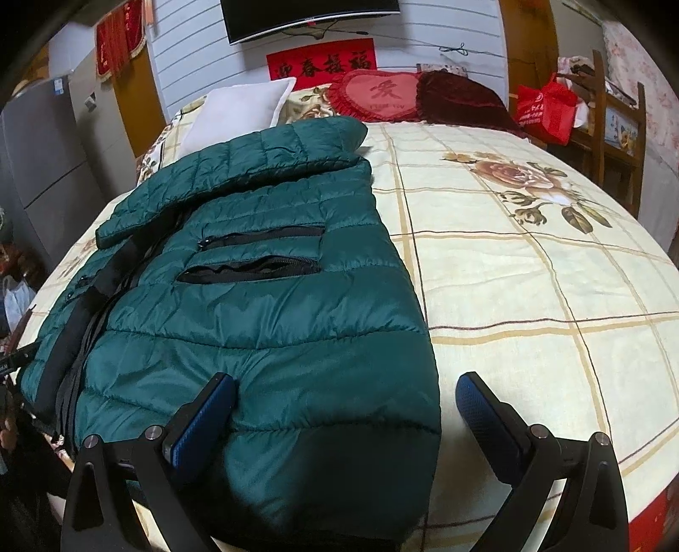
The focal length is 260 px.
which one is more distant the surface at (388, 130) or the surface at (525, 183)
a) the surface at (525, 183) b) the surface at (388, 130)
Answer: b
How far is the surface at (471, 429) from where the picture was taken?
a) 18.4 centimetres b) 8.8 centimetres
Answer: b
What's the z-distance of the surface at (422, 102) from the camera?
a) 79.1 centimetres b) 136.6 centimetres c) 45.8 centimetres
Answer: a
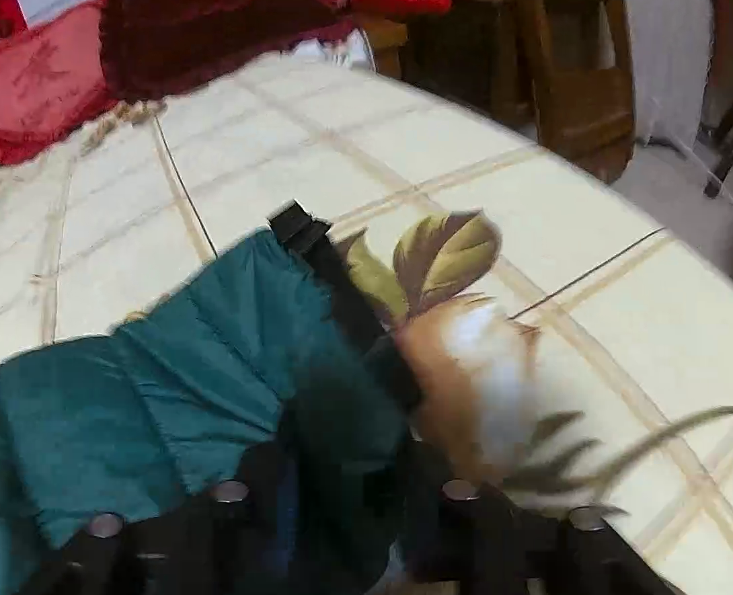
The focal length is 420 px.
which one is more distant the surface at (563, 279) or the surface at (532, 102)
a) the surface at (563, 279) b) the surface at (532, 102)
Answer: b
How far is the surface at (486, 427) from where the picture was taken?
a) 14.2 centimetres b) 49.2 centimetres c) 26.5 centimetres d) 7.7 centimetres
Answer: a
What's the z-distance of the surface at (447, 477) from the camera?
a) 12.6 centimetres b) 8.4 centimetres
Answer: b
